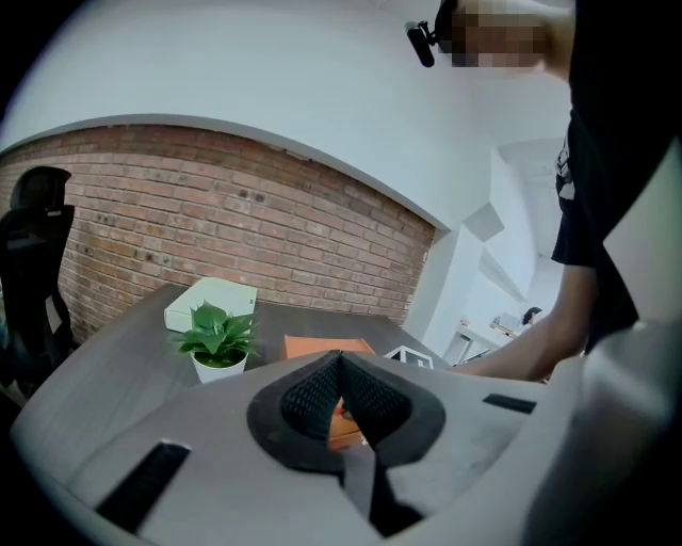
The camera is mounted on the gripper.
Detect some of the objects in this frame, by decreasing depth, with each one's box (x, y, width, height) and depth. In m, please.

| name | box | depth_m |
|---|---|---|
| white box | [164, 277, 93, 56] | 0.527 |
| potted green plant | [176, 301, 79, 82] | 0.197 |

